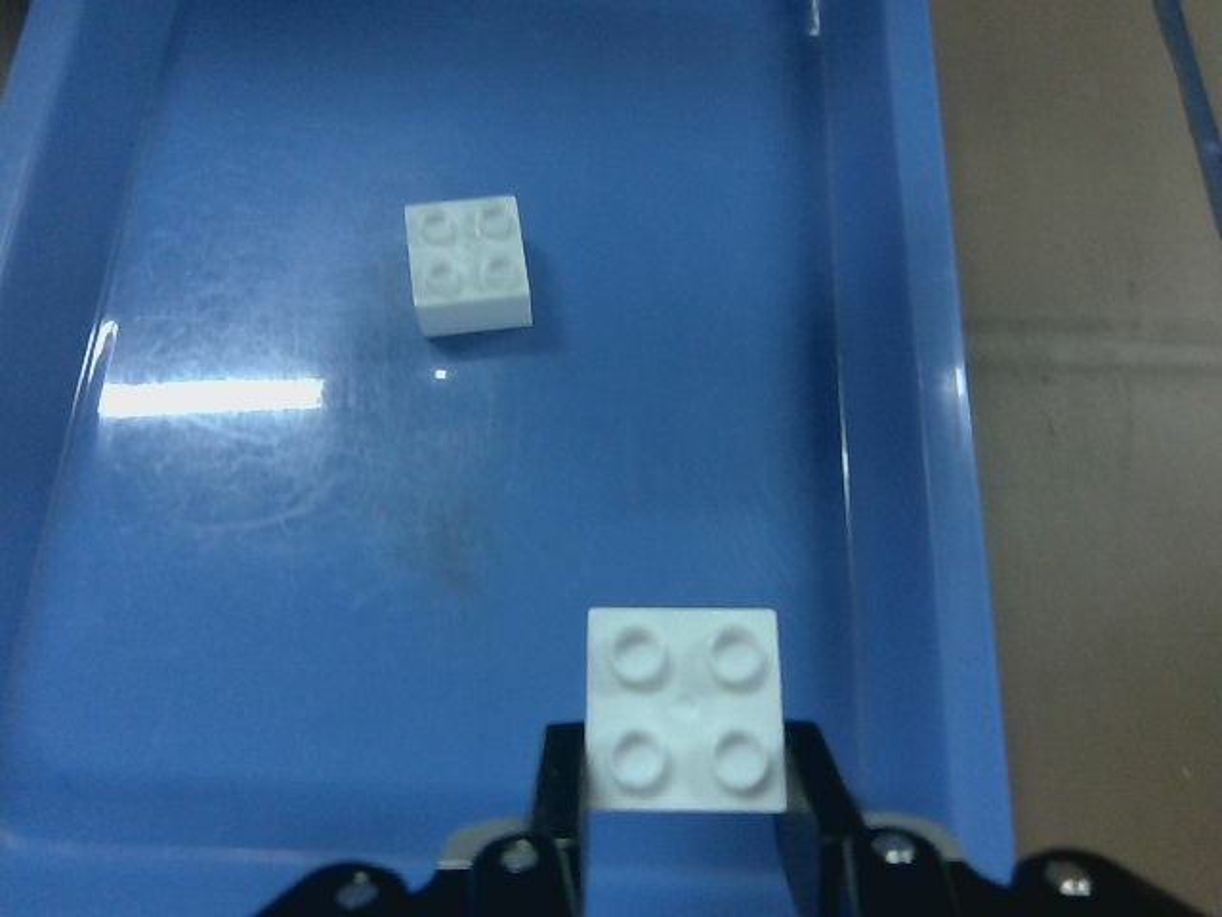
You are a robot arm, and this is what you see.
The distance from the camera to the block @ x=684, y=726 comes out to 14 centimeters.
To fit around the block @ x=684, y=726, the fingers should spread 3 centimeters.
